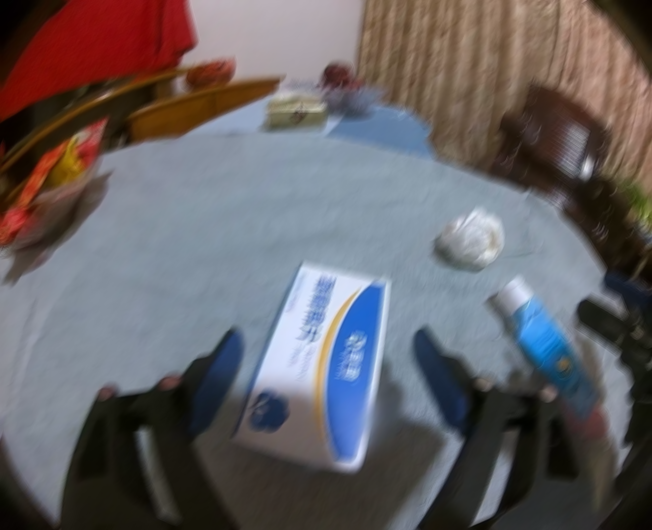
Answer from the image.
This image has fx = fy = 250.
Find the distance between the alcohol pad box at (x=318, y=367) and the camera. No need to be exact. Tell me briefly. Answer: About 11 centimetres from the camera.
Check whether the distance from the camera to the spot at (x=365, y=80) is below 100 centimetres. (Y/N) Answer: N
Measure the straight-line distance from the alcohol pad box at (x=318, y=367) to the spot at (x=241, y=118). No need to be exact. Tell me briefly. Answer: They're about 63 centimetres apart.
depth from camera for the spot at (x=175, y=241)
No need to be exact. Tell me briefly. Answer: The spot at (x=175, y=241) sits about 20 centimetres away.
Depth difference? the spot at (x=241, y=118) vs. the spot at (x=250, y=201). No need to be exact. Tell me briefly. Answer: Looks like 27 centimetres.
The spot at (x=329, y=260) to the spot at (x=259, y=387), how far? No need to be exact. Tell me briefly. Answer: 12 centimetres or so.
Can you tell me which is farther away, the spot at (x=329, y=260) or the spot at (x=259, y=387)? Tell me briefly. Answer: The spot at (x=329, y=260).
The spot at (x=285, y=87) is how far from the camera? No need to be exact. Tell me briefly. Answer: About 149 centimetres.
